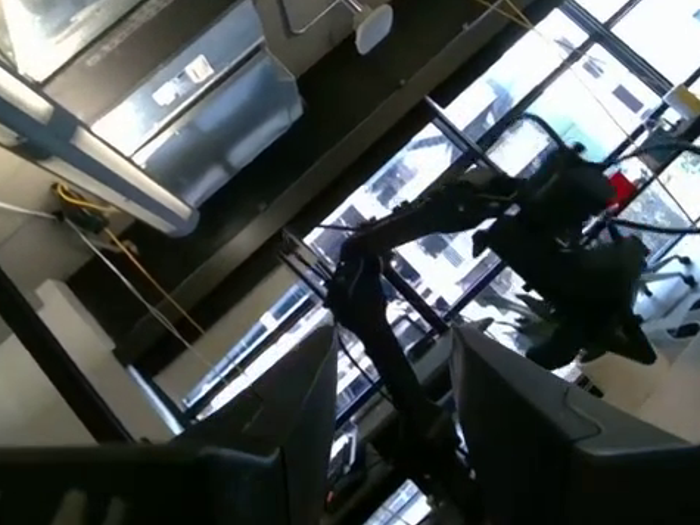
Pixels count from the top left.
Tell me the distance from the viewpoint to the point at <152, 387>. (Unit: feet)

11 ft

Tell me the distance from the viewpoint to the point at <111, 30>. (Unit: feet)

6 ft

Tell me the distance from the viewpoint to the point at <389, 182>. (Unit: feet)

12 ft

